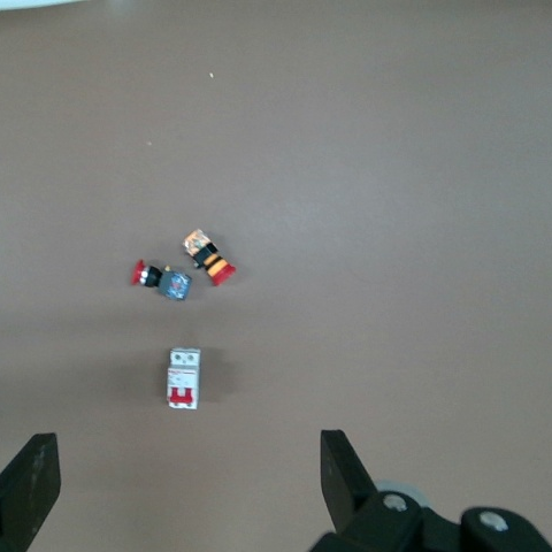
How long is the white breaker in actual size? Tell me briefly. 7.7 centimetres or so.
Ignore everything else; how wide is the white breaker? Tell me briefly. roughly 4.2 centimetres
